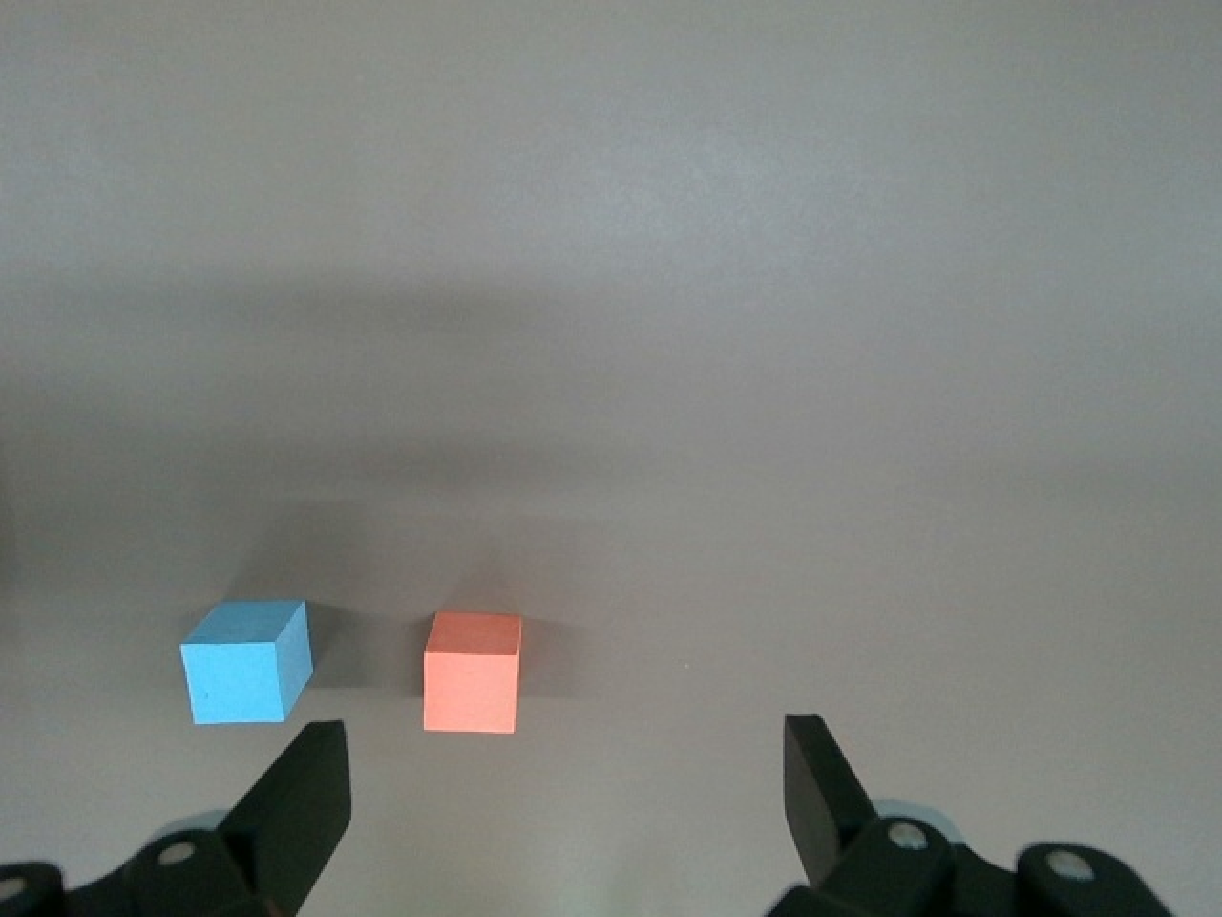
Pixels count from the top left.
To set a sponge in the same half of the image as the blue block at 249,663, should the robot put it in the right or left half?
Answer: Left
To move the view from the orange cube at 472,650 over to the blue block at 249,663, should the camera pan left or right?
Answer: Left
